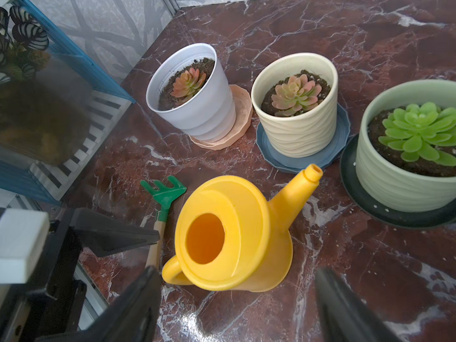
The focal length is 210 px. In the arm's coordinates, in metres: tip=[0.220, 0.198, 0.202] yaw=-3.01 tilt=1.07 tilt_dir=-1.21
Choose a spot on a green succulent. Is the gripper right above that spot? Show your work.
Green succulent: at (422, 126)
Spot straight below the gripper: (303, 289)
Gap right in the picture ≈ 0.138 m
Gap up in the picture ≈ 0.117 m
Picture right, in the arm's axes = (cos(yaw), sin(yaw)) = (cos(-3.01), sin(-3.01)) = (-0.991, -0.131)
Picture up, in the arm's axes = (-sin(yaw), cos(yaw)) = (0.131, -0.991)
Move = gap right × picture right + gap up × picture up = 0.138 × (-0.991, -0.131) + 0.117 × (0.131, -0.991) = (-0.121, -0.134) m
New position = tip + move = (0.220, 0.198) + (-0.121, -0.134) = (0.099, 0.064) m
Length of the move = √((-0.121)² + (-0.134)²) = 0.181 m
Lined up (within 0.02 m)? 0.181 ≥ 0.02, so no
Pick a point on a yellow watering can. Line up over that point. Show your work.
Yellow watering can: at (234, 242)
Spot straight below the gripper: (303, 289)
Gap right in the picture ≈ -0.035 m
Gap up in the picture ≈ 0.029 m
Picture right, in the arm's axes = (cos(yaw), sin(yaw)) = (cos(-3.01), sin(-3.01)) = (-0.991, -0.131)
Picture up, in the arm's axes = (-sin(yaw), cos(yaw)) = (0.131, -0.991)
Move = gap right × picture right + gap up × picture up = -0.035 × (-0.991, -0.131) + 0.029 × (0.131, -0.991) = (0.038, -0.024) m
New position = tip + move = (0.220, 0.198) + (0.038, -0.024) = (0.258, 0.174) m
Length of the move = √(0.038² + (-0.024)²) = 0.045 m
Lined up to begin with (within 0.02 m)? 0.045 ≥ 0.02, so no
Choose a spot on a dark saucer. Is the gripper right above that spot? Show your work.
Dark saucer: at (428, 219)
Spot straight below the gripper: (303, 289)
Gap right in the picture ≈ 0.140 m
Gap up in the picture ≈ 0.058 m
Picture right, in the arm's axes = (cos(yaw), sin(yaw)) = (cos(-3.01), sin(-3.01)) = (-0.991, -0.131)
Picture up, in the arm's axes = (-sin(yaw), cos(yaw)) = (0.131, -0.991)
Move = gap right × picture right + gap up × picture up = 0.140 × (-0.991, -0.131) + 0.058 × (0.131, -0.991) = (-0.131, -0.076) m
New position = tip + move = (0.220, 0.198) + (-0.131, -0.076) = (0.089, 0.122) m
Length of the move = √((-0.131)² + (-0.076)²) = 0.151 m
Lined up (within 0.02 m)? 0.151 ≥ 0.02, so no
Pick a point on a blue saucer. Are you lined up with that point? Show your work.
Blue saucer: at (291, 165)
Spot straight below the gripper: (303, 289)
Gap right in the picture ≈ 0.006 m (measured in the arm's xy plane; from this camera angle, the point appears left of the landing spot)
Gap up in the picture ≈ 0.147 m
Picture right, in the arm's axes = (cos(yaw), sin(yaw)) = (cos(-3.01), sin(-3.01)) = (-0.991, -0.131)
Picture up, in the arm's axes = (-sin(yaw), cos(yaw)) = (0.131, -0.991)
Move = gap right × picture right + gap up × picture up = 0.006 × (-0.991, -0.131) + 0.147 × (0.131, -0.991) = (0.013, -0.146) m
New position = tip + move = (0.220, 0.198) + (0.013, -0.146) = (0.233, 0.052) m
Length of the move = √(0.013² + (-0.146)²) = 0.147 m
Lined up (within 0.02 m)? 0.147 ≥ 0.02, so no
